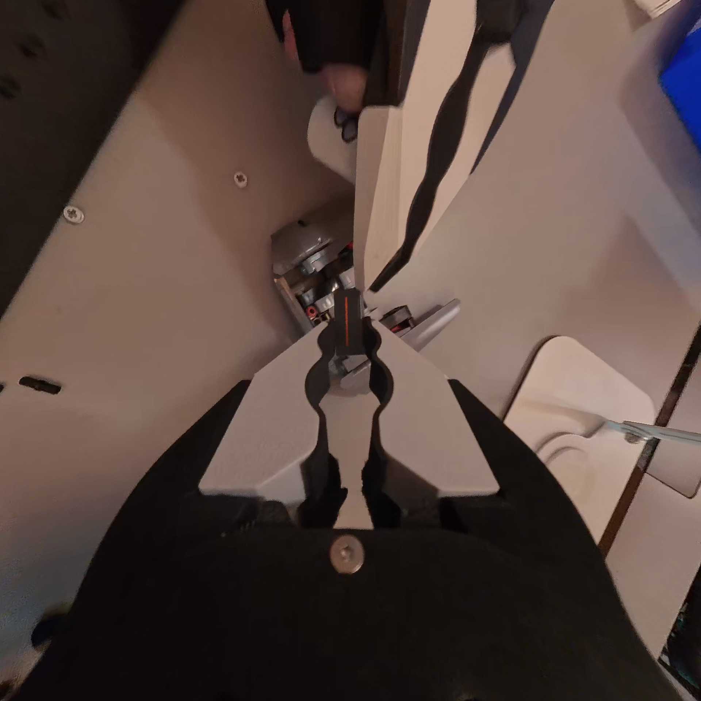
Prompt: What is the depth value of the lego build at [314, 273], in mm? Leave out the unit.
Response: 186

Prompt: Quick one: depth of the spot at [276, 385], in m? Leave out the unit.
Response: 0.092

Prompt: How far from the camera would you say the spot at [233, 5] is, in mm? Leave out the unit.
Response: 170

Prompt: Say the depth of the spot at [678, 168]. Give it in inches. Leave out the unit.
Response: 11.0

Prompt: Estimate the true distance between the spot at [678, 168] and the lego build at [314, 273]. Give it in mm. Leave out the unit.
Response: 368

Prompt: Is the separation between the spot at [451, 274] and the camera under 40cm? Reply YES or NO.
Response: YES

